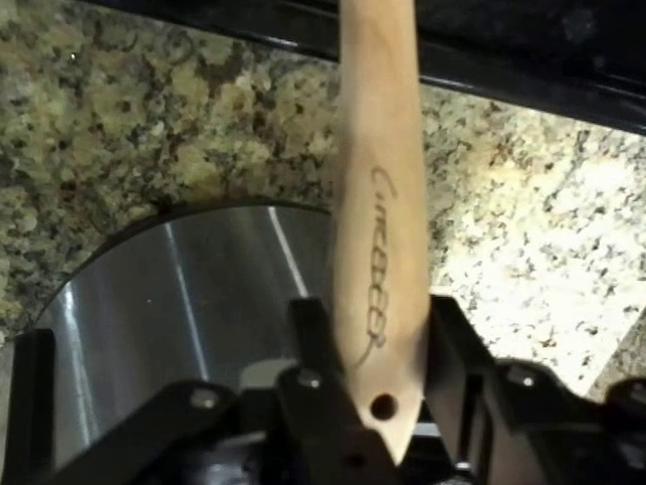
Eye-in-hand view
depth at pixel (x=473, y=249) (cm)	45.9
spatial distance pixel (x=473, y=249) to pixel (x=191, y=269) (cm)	20.9
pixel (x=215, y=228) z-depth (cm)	33.3
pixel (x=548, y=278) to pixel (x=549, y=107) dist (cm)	17.3
